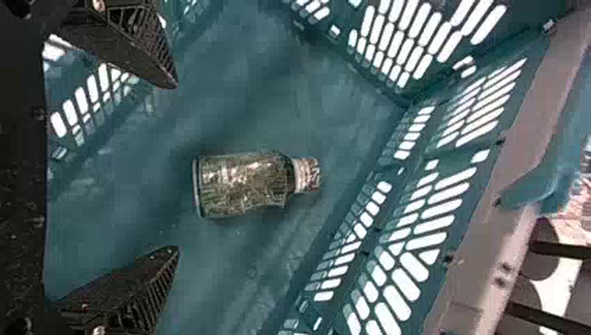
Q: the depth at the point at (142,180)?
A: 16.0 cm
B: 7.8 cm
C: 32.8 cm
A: C
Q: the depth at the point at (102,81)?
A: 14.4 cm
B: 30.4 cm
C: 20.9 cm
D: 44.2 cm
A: B
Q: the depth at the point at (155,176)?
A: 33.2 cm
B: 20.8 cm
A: A
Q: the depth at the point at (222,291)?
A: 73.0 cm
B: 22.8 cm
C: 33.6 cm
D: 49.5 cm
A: C
